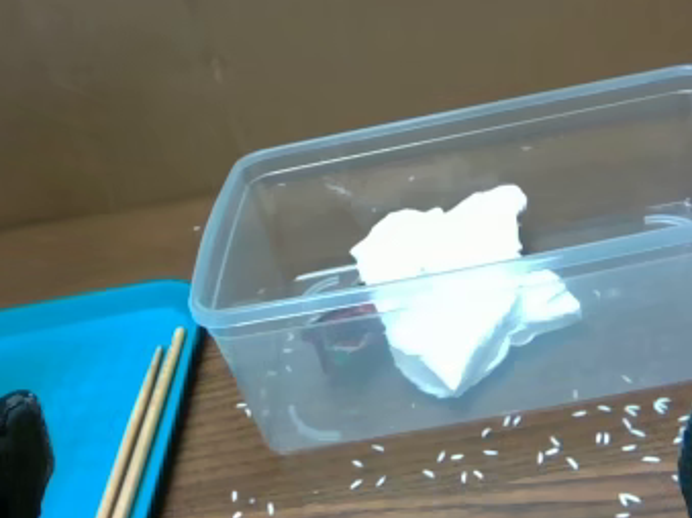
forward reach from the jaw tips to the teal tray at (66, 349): 29.5 centimeters
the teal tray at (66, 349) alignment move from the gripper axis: left 20.6 centimeters; down 22.1 centimeters
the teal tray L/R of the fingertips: left
